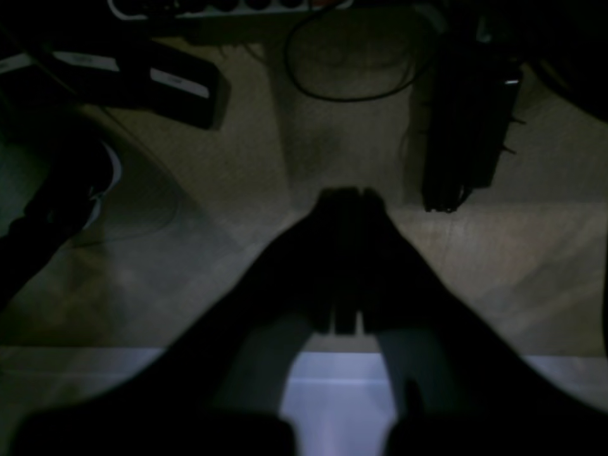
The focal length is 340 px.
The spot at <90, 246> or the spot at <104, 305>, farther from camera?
The spot at <104, 305>
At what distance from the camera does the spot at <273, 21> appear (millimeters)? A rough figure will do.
551 mm
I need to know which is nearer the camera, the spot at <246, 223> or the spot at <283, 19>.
The spot at <283, 19>
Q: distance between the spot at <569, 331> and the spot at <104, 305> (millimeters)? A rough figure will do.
1430 mm
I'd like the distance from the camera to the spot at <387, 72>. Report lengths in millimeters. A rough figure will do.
571 mm
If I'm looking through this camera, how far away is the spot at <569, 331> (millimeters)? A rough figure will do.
974 mm
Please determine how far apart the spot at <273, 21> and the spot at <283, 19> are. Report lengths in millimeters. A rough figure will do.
15 mm
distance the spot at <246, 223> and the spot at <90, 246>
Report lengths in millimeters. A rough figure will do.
430 mm
